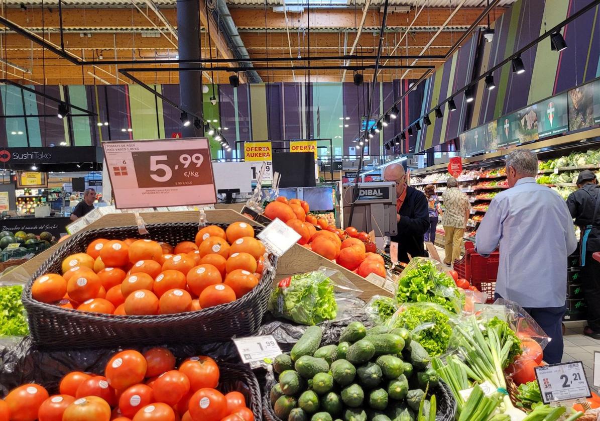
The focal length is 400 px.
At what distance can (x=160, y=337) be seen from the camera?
1.37 metres

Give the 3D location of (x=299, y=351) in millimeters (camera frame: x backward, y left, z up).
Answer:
(-1220, 2, -433)

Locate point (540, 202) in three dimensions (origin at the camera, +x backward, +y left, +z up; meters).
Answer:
(-2.74, -1.66, 0.05)

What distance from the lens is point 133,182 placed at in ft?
6.14

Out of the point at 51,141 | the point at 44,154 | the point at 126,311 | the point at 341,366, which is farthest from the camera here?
the point at 51,141

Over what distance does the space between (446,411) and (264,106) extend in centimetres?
1497

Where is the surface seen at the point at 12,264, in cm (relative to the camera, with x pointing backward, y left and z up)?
(-364, 263, -49)

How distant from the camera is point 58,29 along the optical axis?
35.5 feet

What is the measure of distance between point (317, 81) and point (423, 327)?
1577 centimetres

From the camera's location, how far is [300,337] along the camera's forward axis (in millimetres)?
1541

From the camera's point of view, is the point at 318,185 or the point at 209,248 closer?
the point at 209,248

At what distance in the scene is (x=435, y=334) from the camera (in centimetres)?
153

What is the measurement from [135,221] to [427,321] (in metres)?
1.50

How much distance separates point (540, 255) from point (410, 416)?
2176mm

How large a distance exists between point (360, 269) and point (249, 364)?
3.26ft

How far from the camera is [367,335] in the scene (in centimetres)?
125

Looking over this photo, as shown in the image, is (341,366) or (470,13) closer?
(341,366)

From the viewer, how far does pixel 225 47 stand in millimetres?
11727

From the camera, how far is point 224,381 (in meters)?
1.39

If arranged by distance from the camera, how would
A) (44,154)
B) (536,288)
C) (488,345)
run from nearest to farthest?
(488,345)
(536,288)
(44,154)

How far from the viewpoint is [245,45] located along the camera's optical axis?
501 inches

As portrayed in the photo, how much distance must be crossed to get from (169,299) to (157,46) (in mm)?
12456

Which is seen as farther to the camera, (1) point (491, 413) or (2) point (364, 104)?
(2) point (364, 104)
